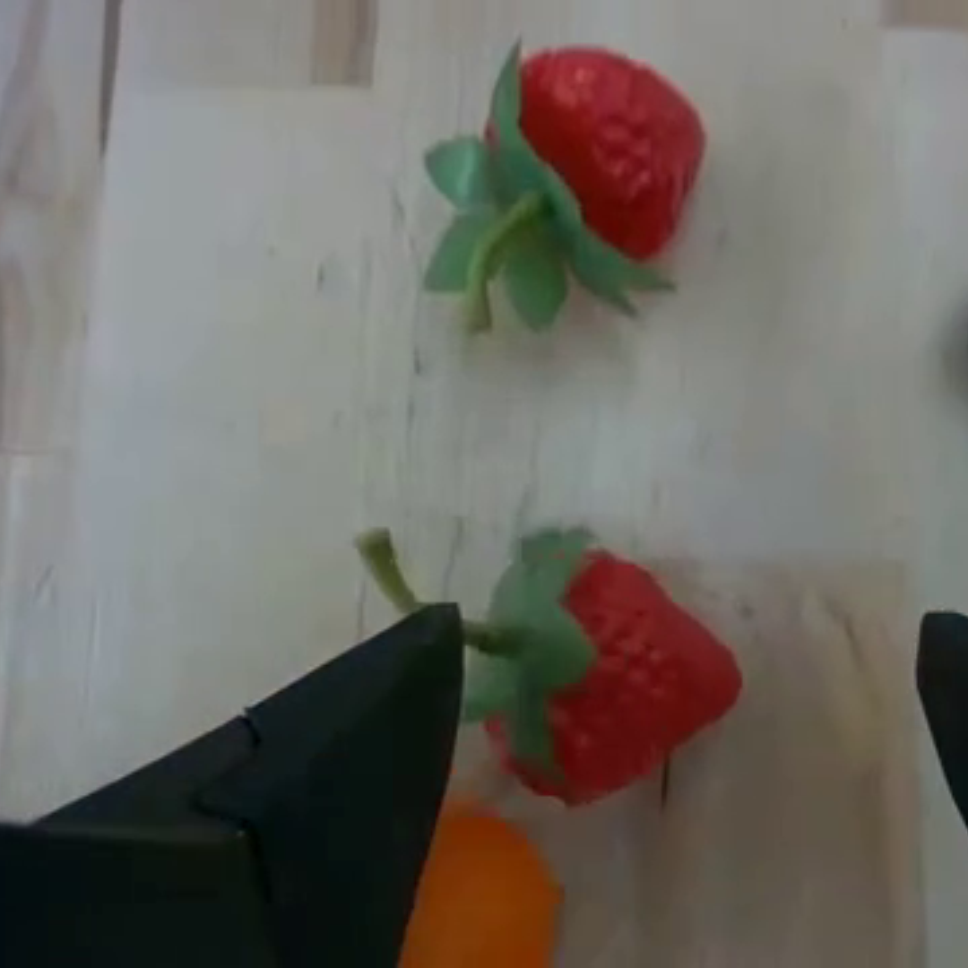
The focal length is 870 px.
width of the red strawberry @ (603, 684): 3.0 cm
